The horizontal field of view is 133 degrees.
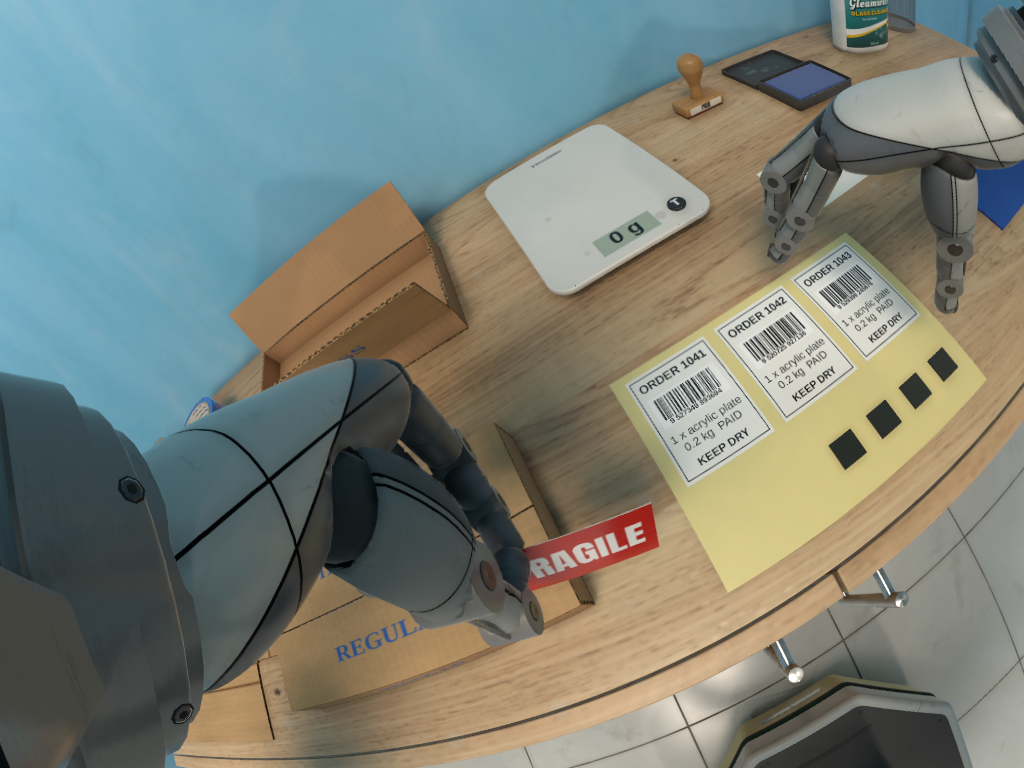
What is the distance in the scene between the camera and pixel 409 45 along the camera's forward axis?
0.363m

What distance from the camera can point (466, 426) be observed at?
0.364 meters

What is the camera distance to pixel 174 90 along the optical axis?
0.953 ft

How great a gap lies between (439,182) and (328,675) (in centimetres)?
53.6

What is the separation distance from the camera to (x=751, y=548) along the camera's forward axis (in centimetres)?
22.9

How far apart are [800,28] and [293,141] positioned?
0.762 m

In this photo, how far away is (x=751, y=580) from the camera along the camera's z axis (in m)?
0.221

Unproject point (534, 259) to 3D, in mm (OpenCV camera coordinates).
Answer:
(21, -114, 393)

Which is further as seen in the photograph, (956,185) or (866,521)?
(866,521)

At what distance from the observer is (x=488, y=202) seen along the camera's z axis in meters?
0.500

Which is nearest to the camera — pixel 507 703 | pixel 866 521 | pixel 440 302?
pixel 866 521

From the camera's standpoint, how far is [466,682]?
263 mm

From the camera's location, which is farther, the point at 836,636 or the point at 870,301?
the point at 836,636

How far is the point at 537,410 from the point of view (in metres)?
0.342

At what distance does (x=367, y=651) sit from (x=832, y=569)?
1.058 feet

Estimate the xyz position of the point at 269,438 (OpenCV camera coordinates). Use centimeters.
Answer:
(-4.2, 0.9, 6.8)

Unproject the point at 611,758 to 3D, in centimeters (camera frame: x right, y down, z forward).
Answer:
(23.4, 88.2, 75.8)

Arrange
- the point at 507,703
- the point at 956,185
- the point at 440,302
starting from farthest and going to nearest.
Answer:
1. the point at 440,302
2. the point at 507,703
3. the point at 956,185

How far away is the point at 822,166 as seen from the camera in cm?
15.7

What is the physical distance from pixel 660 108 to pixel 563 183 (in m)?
0.190

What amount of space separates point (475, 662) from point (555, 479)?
0.480 feet

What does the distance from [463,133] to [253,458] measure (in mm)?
511

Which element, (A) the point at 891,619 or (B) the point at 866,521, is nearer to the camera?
(B) the point at 866,521
